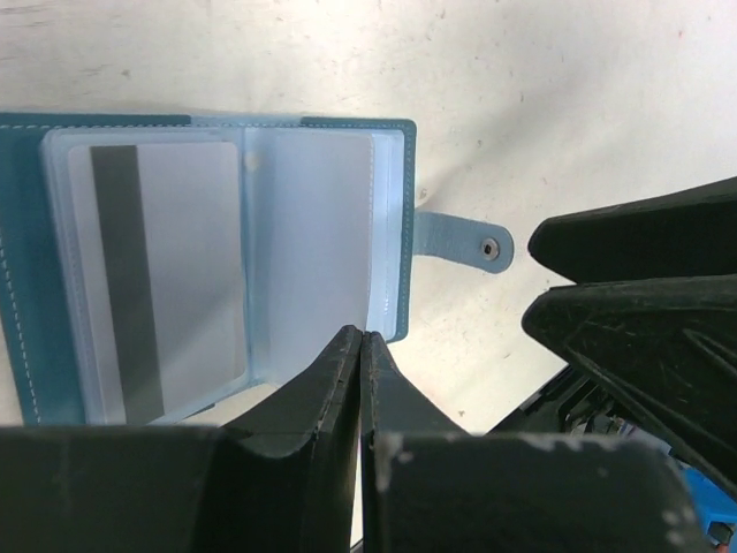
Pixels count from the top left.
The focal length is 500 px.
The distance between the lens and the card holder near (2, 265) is 14.3 centimetres.
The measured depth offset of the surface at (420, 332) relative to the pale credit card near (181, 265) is 10.3 centimetres.
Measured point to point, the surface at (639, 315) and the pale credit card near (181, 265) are 13.7 centimetres apart.
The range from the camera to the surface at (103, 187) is 14.5 centimetres.
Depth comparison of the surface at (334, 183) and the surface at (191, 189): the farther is the surface at (334, 183).
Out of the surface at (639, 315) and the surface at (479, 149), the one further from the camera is the surface at (479, 149).
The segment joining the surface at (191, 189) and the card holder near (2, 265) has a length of 5.7 centimetres.
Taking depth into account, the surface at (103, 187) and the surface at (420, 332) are 17.3 centimetres apart.
